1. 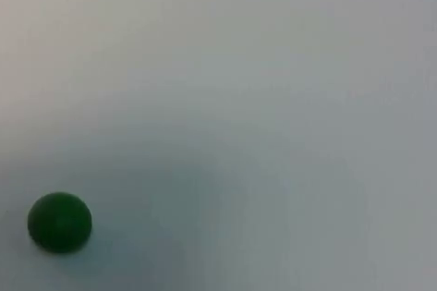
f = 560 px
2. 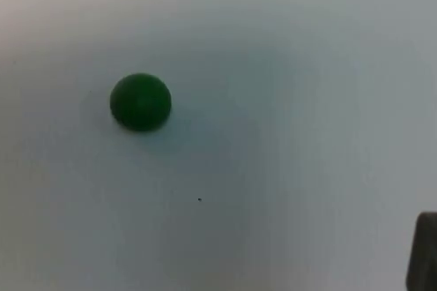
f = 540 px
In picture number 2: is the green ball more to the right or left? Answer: left
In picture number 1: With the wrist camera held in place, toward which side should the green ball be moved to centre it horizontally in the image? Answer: right
